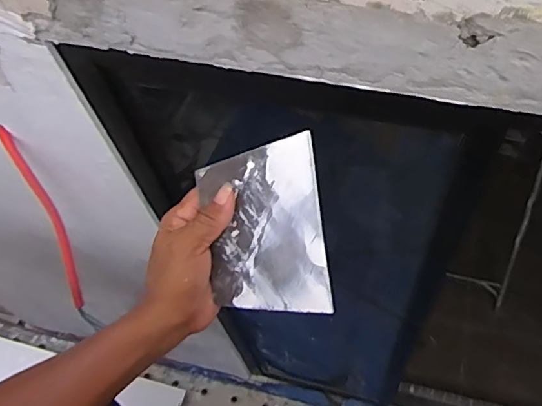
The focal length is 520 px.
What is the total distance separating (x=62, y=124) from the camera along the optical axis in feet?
3.397

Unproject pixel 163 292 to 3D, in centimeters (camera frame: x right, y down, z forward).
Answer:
(-8.2, 6.8, 39.8)

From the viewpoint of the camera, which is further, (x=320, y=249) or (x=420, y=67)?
(x=420, y=67)

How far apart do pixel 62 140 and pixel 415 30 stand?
0.790 metres

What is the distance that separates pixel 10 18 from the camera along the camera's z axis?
749 millimetres

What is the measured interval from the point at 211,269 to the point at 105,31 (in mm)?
420

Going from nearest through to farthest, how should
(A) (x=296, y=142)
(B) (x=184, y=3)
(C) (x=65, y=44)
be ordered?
(A) (x=296, y=142) < (B) (x=184, y=3) < (C) (x=65, y=44)

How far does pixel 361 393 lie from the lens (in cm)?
270.4

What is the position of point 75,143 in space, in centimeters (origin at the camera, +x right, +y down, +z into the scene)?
(-40.2, -12.3, 108.6)

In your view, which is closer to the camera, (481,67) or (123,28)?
(481,67)

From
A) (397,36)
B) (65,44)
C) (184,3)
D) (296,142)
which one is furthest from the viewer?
(65,44)

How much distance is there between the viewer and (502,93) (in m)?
0.569

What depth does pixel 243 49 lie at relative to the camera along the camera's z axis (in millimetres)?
647

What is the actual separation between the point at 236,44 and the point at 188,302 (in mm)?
372

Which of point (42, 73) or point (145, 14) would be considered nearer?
point (145, 14)

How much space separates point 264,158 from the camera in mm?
429

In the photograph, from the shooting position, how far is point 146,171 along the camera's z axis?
3.470 feet

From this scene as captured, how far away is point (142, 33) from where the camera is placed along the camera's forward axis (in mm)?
686

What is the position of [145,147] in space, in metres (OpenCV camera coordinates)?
(-0.242, -0.106, 1.010)

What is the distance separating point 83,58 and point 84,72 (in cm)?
3.2

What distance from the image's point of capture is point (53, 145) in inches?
42.84

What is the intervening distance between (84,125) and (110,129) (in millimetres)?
113

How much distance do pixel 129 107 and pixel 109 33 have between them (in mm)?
225
